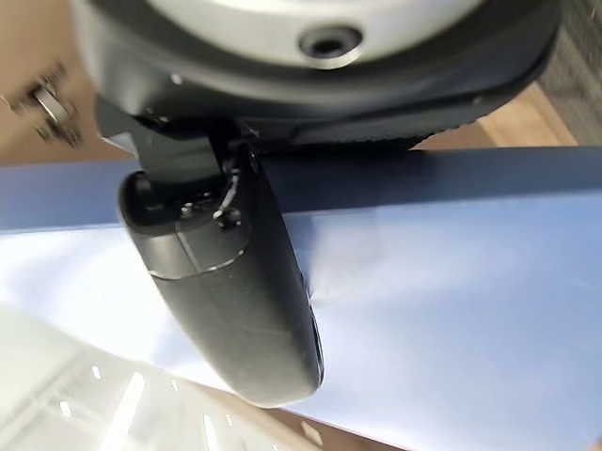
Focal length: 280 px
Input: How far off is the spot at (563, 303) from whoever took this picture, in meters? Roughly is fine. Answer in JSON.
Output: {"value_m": 0.11}
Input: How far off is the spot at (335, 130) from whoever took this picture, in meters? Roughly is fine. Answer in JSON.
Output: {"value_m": 0.06}
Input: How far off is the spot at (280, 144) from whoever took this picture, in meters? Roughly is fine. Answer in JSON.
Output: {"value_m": 0.07}
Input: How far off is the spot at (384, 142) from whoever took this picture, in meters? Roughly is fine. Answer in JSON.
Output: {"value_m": 0.09}
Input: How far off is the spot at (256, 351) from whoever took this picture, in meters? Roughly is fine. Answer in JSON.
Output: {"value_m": 0.07}
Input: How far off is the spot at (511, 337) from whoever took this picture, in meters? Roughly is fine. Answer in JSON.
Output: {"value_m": 0.12}
